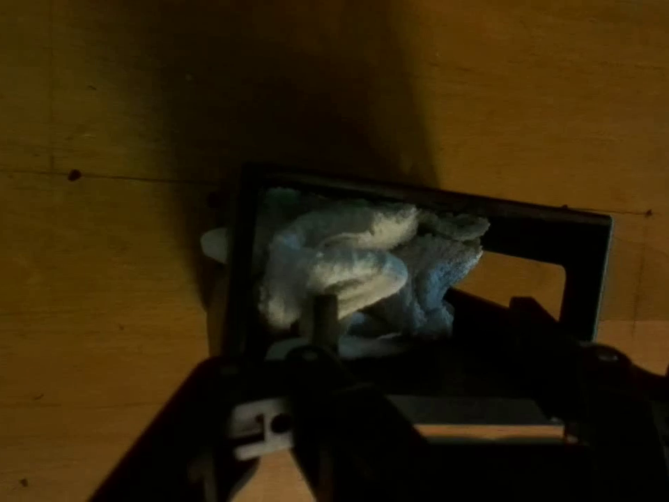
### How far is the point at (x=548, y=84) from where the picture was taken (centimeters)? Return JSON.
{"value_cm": 32.2}

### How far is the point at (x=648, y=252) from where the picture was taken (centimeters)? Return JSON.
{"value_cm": 36.0}

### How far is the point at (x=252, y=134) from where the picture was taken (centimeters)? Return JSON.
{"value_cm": 27.9}

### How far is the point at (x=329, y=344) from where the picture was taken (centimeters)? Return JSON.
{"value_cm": 13.7}

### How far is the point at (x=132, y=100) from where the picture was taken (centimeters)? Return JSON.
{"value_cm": 26.1}

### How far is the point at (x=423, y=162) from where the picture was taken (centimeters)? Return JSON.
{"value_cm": 30.7}

